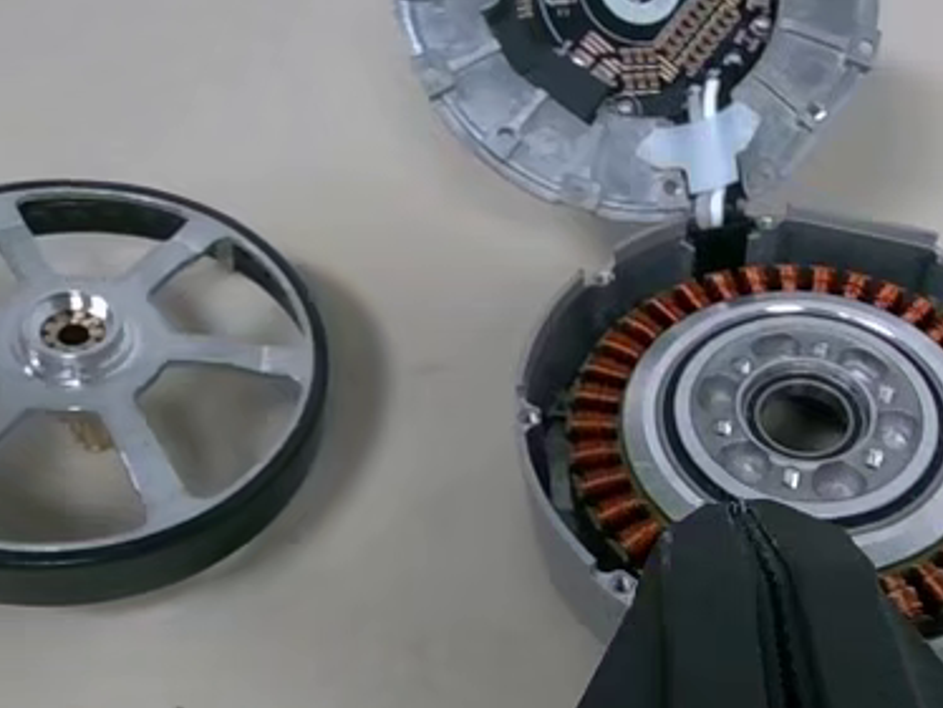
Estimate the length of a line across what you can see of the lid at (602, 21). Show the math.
Actual span: about 9.0 cm
Opposite edges: (402, 21), (876, 21)
Span in the image = 876 - 402 = 474 px
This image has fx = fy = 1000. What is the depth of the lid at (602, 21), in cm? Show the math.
Distance = focal length * actual span / span in the image = 1000 * 9.0 / 474 = 19.0 cm
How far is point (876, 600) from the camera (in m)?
0.074
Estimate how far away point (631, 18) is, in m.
0.189
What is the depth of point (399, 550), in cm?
17.2
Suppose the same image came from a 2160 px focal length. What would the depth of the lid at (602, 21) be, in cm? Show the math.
Distance = focal length * actual span / span in the image = 2160 * 9.0 / 474 = 41.0 cm
